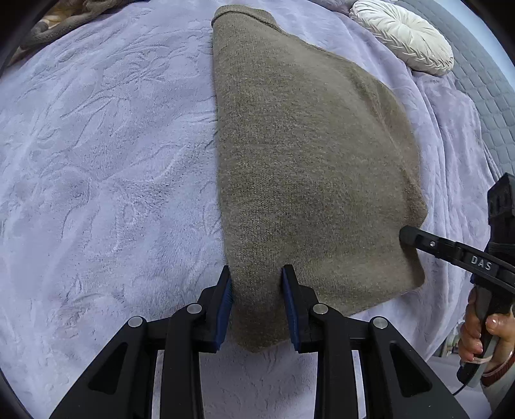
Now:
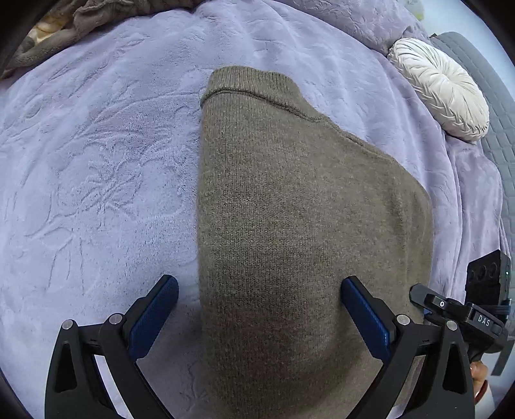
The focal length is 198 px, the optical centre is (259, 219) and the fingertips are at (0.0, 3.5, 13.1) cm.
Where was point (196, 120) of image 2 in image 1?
[202, 41]
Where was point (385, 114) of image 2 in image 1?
[343, 45]
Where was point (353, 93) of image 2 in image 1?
[314, 34]
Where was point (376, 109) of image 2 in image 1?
[335, 42]
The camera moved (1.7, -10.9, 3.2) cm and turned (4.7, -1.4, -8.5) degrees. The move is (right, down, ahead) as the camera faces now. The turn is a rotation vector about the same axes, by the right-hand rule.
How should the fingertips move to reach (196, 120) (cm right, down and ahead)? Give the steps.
Same point in image 1: (202, 41)
Lens distortion: too large to triangulate
Depth by eye ≈ 11.9 cm
Right of the camera ≈ -4.3 cm
Down from the camera ≈ -6.7 cm
From the fingertips = (right, down, depth) - fingertips = (-4.3, -6.7, 11.9) - (0.0, 3.5, 13.1) = (-4.3, -10.2, -1.2) cm
Between the fingers? no
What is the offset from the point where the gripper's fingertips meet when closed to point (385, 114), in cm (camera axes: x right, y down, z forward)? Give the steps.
Same point in image 1: (343, 45)
Lens distortion: too large to triangulate
Depth by eye ≈ 19.8 cm
Right of the camera ≈ 17.0 cm
Down from the camera ≈ -14.0 cm
From the fingertips = (right, down, depth) - fingertips = (17.0, -14.0, 19.8) - (0.0, 3.5, 13.1) = (17.0, -17.5, 6.7) cm
Between the fingers? no
